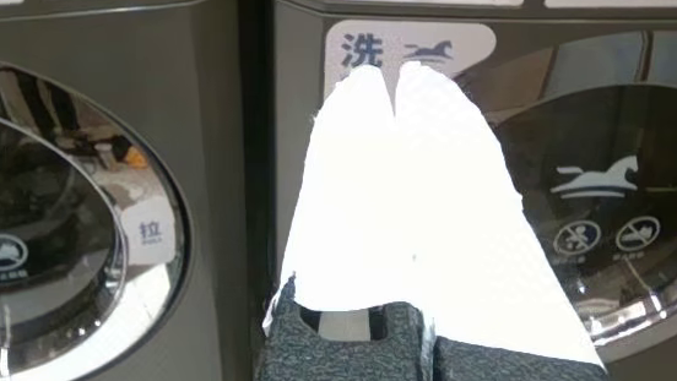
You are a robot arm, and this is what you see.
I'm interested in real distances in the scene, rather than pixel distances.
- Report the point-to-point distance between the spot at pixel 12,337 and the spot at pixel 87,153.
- about 29.8 cm
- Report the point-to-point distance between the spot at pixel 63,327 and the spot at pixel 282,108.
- about 39.6 cm
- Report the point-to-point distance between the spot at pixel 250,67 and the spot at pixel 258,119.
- about 6.6 cm
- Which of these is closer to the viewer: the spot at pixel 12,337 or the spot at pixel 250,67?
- the spot at pixel 250,67
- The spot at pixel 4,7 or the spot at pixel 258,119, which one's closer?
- the spot at pixel 4,7
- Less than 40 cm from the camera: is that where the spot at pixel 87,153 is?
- no
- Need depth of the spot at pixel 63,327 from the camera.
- about 93.0 cm
